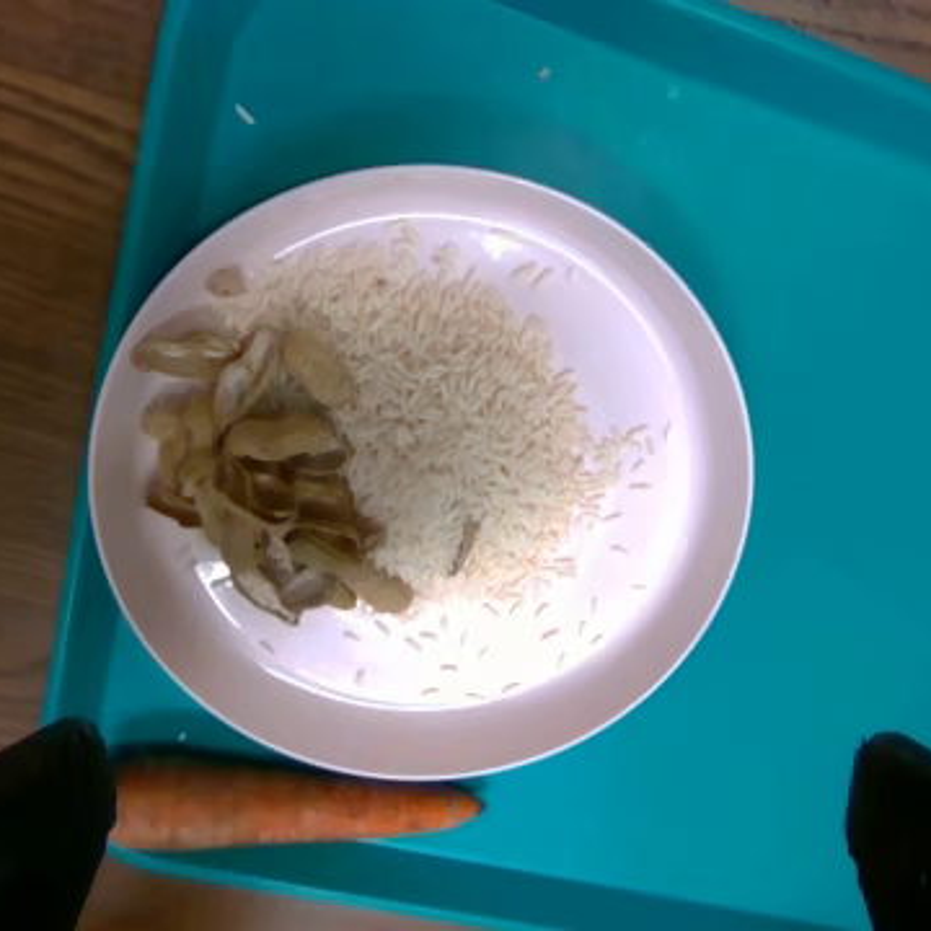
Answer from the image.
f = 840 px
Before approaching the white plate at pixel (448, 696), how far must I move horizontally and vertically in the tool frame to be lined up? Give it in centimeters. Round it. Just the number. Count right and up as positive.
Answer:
-1, -12
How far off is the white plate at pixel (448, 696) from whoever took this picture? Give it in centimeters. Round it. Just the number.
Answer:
28
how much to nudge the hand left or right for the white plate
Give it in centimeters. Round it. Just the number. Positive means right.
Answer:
-1
